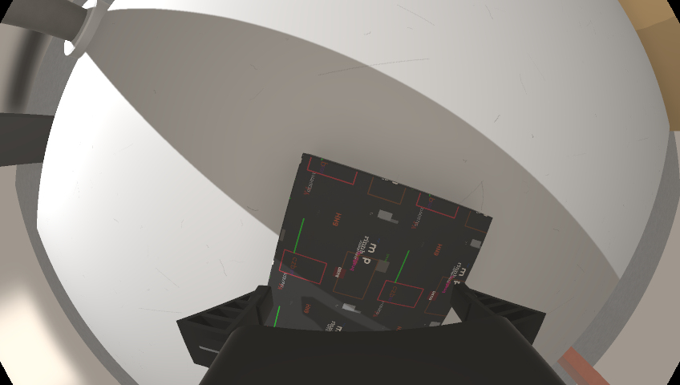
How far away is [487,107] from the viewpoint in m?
0.136

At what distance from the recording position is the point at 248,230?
6.02 inches

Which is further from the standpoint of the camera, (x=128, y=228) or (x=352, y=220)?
(x=128, y=228)

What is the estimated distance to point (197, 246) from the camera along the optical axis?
157 millimetres

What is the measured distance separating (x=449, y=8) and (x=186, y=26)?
21.1cm

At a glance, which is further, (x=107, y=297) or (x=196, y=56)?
(x=107, y=297)

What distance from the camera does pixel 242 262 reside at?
0.513 feet

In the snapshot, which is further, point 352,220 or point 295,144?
point 295,144

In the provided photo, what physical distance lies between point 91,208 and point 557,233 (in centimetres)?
47.4

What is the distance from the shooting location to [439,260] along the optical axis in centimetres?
12.3

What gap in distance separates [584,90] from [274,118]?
287 mm

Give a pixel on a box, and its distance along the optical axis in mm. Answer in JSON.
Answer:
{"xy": [368, 252], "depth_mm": 123}

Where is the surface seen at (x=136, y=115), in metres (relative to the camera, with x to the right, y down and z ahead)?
(-0.178, -0.068, 0.144)

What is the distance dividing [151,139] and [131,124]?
1.35 inches

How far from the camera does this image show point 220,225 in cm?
15.3

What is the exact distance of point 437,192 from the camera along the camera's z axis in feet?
0.476

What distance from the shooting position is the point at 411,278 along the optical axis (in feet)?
0.410

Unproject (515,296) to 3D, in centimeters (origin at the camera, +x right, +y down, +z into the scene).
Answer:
(15.5, 9.2, 15.4)
